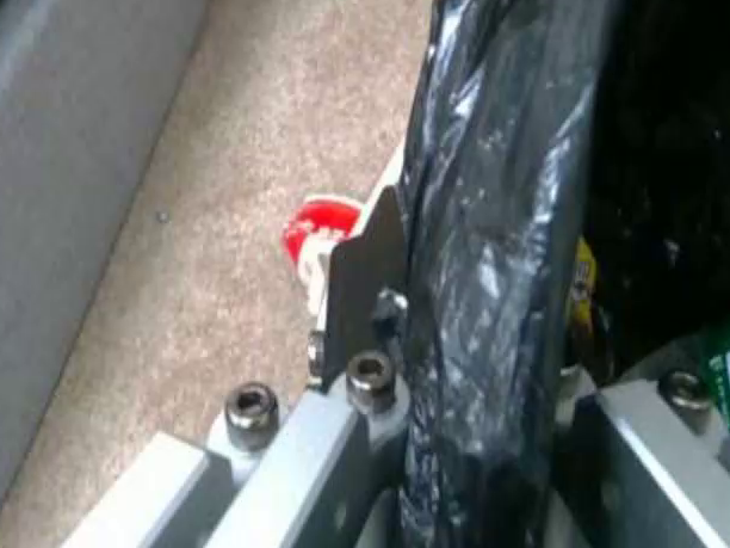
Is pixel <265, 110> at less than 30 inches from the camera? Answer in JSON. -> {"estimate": true}
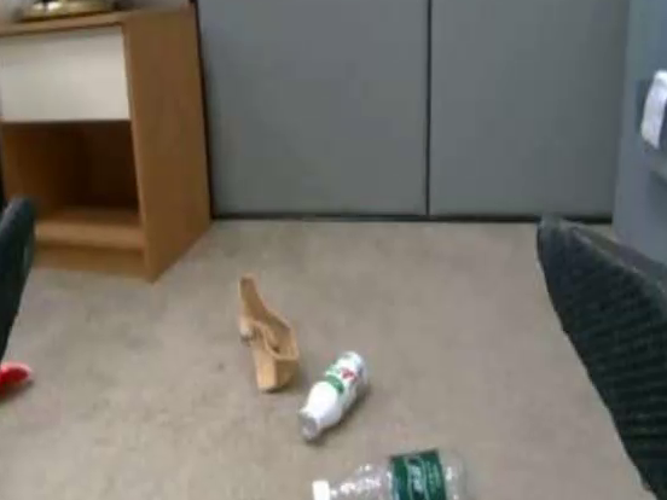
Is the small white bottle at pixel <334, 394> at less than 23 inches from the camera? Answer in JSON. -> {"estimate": false}
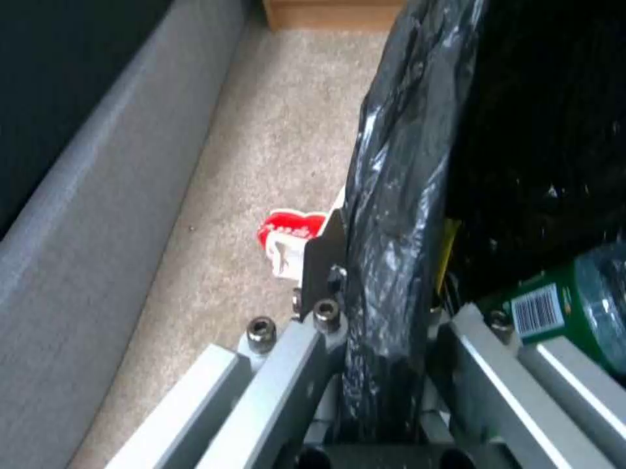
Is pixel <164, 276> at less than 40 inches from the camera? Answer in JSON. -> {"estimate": true}
